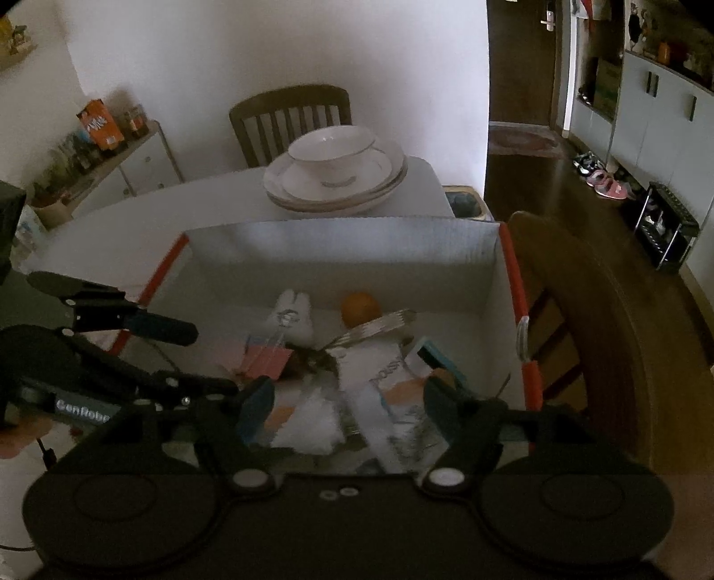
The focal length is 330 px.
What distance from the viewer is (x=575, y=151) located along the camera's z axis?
1.98 metres

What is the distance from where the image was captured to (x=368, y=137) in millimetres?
397

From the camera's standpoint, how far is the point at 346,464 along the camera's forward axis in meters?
0.19

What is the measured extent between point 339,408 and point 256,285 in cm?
16.0

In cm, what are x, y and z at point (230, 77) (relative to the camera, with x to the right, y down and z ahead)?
(-43.5, -82.8, 95.0)

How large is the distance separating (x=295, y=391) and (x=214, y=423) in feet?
0.52

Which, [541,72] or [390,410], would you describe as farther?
[541,72]

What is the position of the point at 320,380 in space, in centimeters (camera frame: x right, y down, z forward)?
(-2.1, 5.5, 23.7)

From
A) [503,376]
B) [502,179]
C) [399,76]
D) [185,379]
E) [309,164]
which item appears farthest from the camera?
[502,179]

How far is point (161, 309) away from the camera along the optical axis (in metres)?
0.25

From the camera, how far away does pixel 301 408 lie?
221 millimetres

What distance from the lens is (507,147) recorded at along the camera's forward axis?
80.83 inches

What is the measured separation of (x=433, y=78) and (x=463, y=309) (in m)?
1.02

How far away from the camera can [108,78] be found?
862mm

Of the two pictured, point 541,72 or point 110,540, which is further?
point 541,72

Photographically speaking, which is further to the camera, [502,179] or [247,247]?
[502,179]

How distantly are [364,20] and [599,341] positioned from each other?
43.52 inches

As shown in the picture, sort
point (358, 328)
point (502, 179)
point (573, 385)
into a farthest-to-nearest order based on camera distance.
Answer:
point (502, 179), point (573, 385), point (358, 328)

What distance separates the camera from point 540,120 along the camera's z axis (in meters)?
2.23

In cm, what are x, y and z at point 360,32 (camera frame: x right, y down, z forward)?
(3.8, -88.9, 81.7)

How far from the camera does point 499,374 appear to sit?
0.21 meters

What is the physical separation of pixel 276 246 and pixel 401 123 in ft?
3.40

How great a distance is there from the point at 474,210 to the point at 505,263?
111.7 centimetres
